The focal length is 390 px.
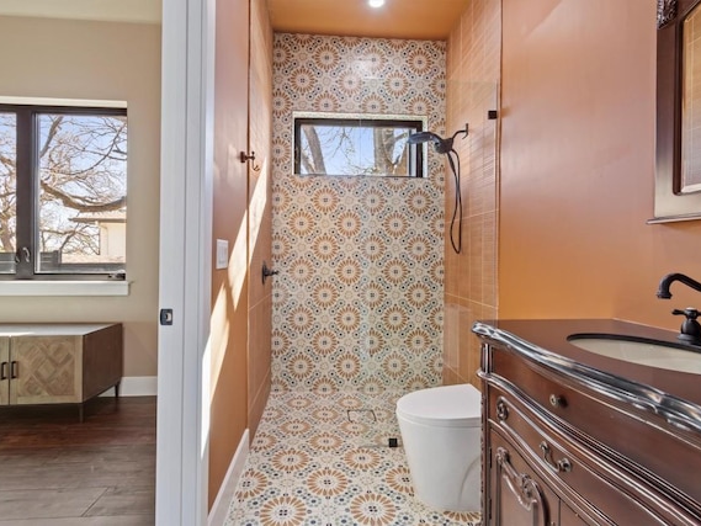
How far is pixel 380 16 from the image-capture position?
2.63 meters

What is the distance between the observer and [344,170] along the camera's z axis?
292cm

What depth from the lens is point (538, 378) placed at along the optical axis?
82 cm

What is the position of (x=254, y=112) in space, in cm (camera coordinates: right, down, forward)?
(-54, -84, 217)

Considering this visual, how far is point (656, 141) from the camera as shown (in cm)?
107

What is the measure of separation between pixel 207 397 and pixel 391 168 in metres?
2.14

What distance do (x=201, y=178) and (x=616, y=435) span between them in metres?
1.21

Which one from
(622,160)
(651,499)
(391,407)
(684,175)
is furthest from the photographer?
(391,407)

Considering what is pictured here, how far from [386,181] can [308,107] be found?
79 centimetres

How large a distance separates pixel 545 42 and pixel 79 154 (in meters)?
3.07

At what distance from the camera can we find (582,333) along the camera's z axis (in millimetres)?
972

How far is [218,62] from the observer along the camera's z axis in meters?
1.45

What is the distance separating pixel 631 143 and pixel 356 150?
78.1 inches

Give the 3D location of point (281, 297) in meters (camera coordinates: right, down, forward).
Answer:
(-0.52, 0.26, 2.92)

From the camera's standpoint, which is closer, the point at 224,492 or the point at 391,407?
the point at 224,492

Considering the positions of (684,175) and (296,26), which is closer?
(684,175)

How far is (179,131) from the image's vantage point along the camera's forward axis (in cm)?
122

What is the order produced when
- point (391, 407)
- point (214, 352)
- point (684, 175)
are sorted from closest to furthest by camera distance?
point (684, 175) < point (214, 352) < point (391, 407)

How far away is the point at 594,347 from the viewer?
3.20 ft

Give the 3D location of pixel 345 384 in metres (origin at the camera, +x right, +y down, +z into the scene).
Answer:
(-0.04, 0.92, 2.96)

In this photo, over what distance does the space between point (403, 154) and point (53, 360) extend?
2.68 meters

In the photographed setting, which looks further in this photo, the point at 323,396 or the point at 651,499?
the point at 323,396

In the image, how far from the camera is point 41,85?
2.72m
